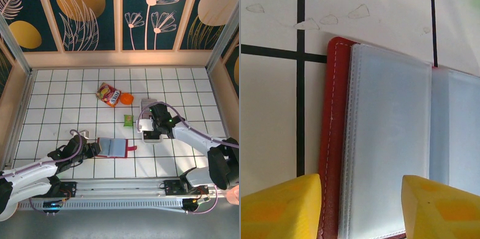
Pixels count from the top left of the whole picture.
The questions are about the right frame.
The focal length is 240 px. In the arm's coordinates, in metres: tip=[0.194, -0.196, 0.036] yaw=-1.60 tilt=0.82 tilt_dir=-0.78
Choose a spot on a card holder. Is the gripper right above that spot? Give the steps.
Card holder: pixel (407, 134)
Going straight down, the gripper lands at: (332, 176)
Gap right in the picture ≈ 0.041 m
Gap up in the picture ≈ 0.018 m
Picture right, in the arm's axes = (cos(yaw), sin(yaw)) = (cos(-1.60), sin(-1.60)) = (-0.029, -1.000)
Picture up, in the arm's axes = (-sin(yaw), cos(yaw)) = (1.000, -0.029)
Move = gap right × picture right + gap up × picture up = 0.041 × (-0.029, -1.000) + 0.018 × (1.000, -0.029) = (0.017, -0.042) m
Goal = tip + move = (0.194, -0.196) + (0.017, -0.042) = (0.211, -0.238) m
Length of the move = √(0.017² + (-0.042)²) = 0.045 m
Lined up (within 0.02 m)? 0.045 ≥ 0.02, so no
